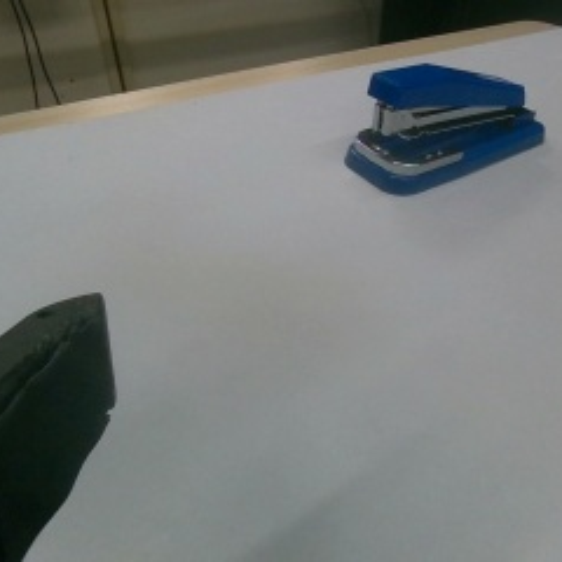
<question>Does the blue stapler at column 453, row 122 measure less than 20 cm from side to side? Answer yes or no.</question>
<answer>Yes</answer>
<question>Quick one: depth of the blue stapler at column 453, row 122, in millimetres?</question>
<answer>300 mm</answer>
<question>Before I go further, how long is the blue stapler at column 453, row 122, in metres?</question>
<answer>0.11 m</answer>
